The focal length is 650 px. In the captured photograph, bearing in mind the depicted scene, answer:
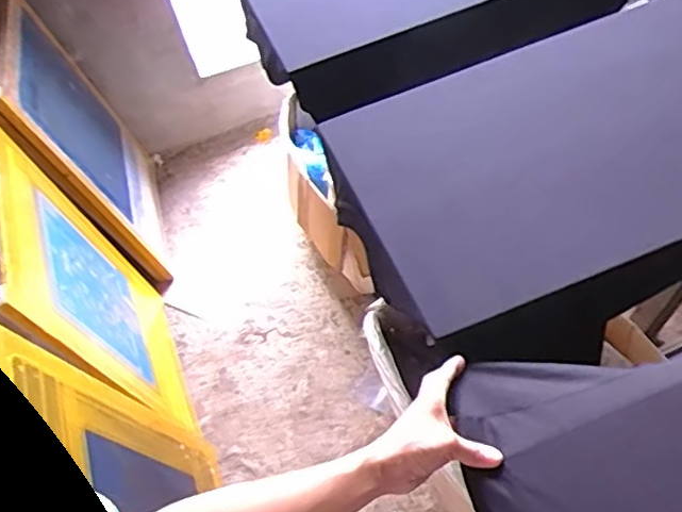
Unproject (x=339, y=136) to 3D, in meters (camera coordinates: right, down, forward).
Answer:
(-0.002, -0.175, 0.958)

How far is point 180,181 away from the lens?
263.2 cm

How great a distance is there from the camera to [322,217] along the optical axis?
190.4 centimetres

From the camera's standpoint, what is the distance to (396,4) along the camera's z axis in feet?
3.688

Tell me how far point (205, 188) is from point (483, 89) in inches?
70.84

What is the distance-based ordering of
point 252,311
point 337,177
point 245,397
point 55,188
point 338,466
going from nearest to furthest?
point 338,466
point 337,177
point 55,188
point 245,397
point 252,311

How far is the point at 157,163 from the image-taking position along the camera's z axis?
110.98 inches

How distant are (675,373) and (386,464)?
0.308 meters

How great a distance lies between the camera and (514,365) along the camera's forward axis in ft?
2.344

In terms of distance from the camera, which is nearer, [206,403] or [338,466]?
[338,466]

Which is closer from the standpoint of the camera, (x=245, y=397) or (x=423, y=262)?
(x=423, y=262)

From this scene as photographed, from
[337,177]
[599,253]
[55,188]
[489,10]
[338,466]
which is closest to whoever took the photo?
[338,466]

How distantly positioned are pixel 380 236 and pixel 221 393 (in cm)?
121.4

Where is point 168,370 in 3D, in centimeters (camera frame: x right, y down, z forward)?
(-51.6, 34.4, 194.4)

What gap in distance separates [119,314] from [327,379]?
0.595m

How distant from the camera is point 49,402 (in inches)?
43.10

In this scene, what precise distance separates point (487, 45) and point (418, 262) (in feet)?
1.831

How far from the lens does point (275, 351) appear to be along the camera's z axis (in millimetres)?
1979

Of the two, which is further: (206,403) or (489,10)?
(206,403)

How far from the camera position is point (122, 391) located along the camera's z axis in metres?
1.348

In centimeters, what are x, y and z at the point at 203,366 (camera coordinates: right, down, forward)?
(-42.0, 33.9, 199.2)

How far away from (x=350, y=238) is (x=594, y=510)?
1.256m

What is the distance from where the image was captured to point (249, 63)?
2.732 m
